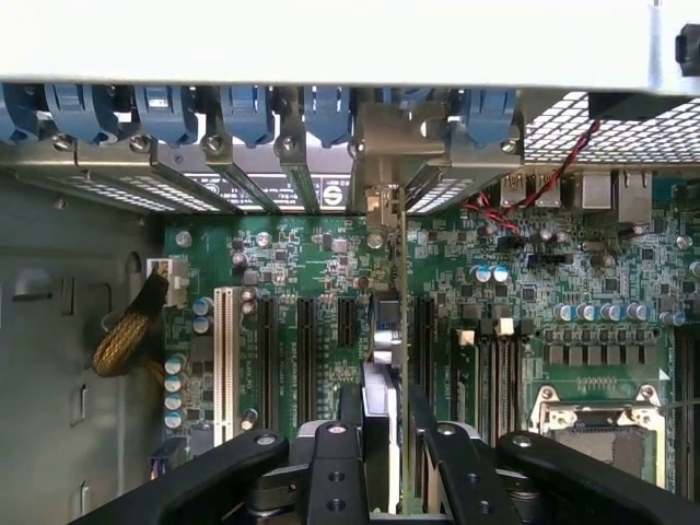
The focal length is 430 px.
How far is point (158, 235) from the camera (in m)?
0.229
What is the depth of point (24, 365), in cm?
13.6
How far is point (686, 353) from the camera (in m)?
0.230
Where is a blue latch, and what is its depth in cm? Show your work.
Pixel: (166, 106)
Endpoints: (139, 117), (194, 113)
Apparent span = √((194 - 139)² + (117 - 113)²) = 55 px
Real span ≈ 1.3 cm
Depth = focal length × real span / apparent span = 430 × 1.3 / 55 = 10.2 cm
